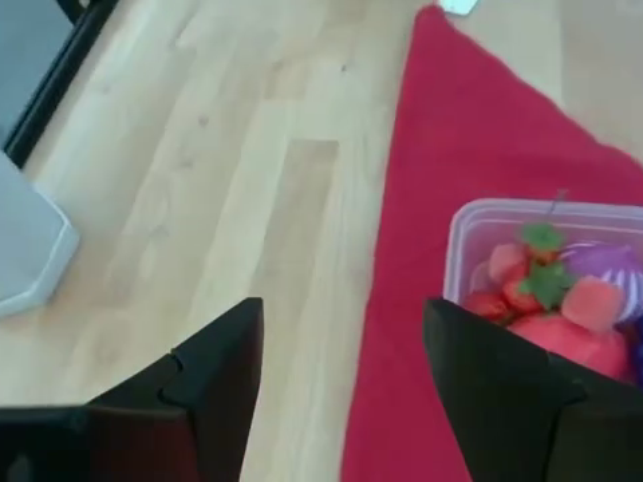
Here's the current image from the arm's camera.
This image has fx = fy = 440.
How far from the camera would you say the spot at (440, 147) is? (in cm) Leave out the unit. 37.1
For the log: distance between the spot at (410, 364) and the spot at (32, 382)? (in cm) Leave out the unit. 30.5
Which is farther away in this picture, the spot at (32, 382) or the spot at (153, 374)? spot at (32, 382)
